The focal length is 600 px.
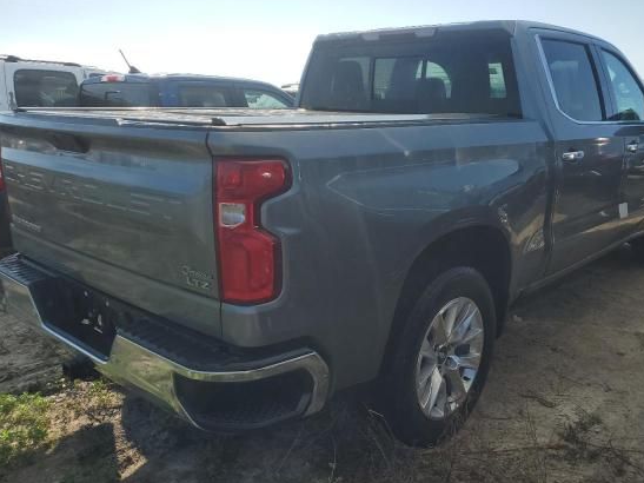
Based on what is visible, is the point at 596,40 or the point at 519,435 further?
the point at 596,40

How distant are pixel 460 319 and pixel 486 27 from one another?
1.74 m

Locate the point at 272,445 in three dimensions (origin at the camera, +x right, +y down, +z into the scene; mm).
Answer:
(-228, 944, 2771)

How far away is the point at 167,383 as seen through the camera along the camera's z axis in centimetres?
198

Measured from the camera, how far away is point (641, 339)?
13.0 ft

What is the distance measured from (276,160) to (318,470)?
1.44m

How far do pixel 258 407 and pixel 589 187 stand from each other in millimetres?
2536

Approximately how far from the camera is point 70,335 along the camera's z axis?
259cm

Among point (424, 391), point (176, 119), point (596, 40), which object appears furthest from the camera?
point (596, 40)

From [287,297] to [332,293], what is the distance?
20 centimetres

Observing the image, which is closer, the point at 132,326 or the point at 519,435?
the point at 132,326

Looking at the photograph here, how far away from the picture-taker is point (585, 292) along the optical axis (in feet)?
16.1

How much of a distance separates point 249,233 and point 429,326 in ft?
3.40

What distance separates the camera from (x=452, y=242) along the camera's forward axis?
271 cm

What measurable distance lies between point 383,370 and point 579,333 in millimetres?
2210

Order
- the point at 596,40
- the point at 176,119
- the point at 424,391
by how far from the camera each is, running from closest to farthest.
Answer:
the point at 176,119, the point at 424,391, the point at 596,40

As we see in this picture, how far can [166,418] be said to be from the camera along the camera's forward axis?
9.86 feet

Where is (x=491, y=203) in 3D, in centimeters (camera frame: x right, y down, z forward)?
(78, -18, 272)

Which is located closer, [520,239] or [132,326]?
[132,326]

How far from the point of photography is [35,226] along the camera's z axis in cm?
281

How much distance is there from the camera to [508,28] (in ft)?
10.9

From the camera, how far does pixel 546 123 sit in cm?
321

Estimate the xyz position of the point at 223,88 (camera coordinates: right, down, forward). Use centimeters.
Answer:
(-116, -179, 705)
